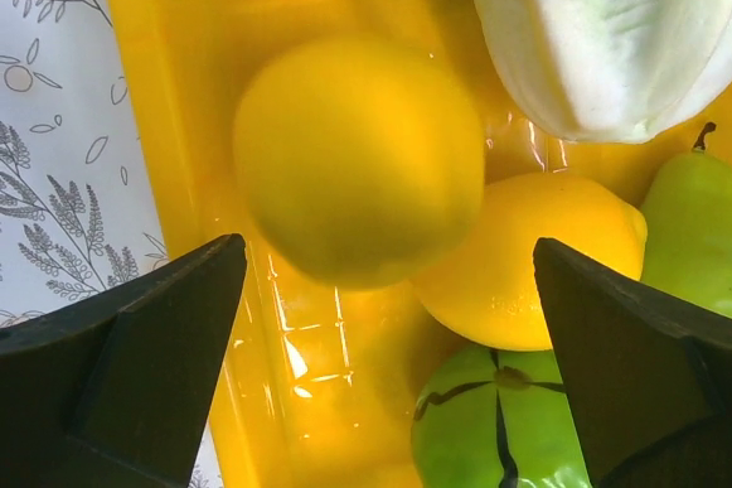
Operator: Determine whether the fruit at (494, 425) is within 3.8 cm of the end-effector fingertips. Yes or no?
Robot: no
Operator: What direction, left or right, puts the gripper in line with the lemon at (480, 291)?
Robot: right
